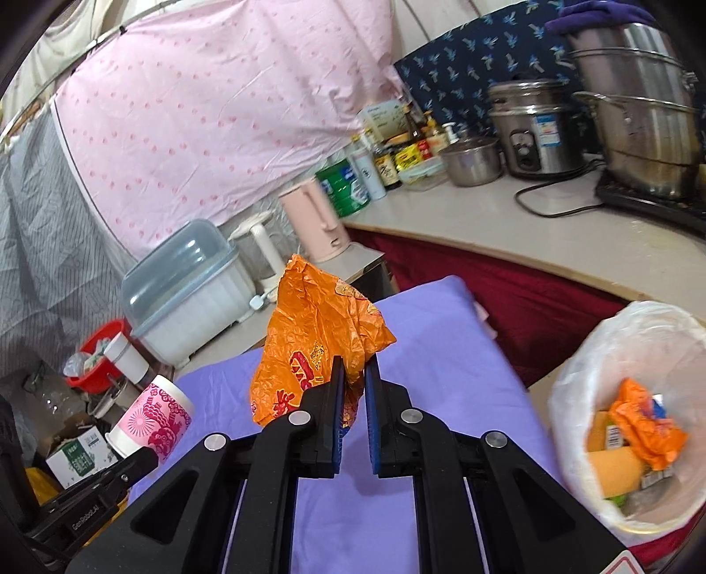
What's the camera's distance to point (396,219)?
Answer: approximately 69.5 centimetres
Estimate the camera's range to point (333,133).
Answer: approximately 90.7 centimetres
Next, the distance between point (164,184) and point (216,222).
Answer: approximately 23.0 centimetres
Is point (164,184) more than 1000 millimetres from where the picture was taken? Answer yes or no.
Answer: no
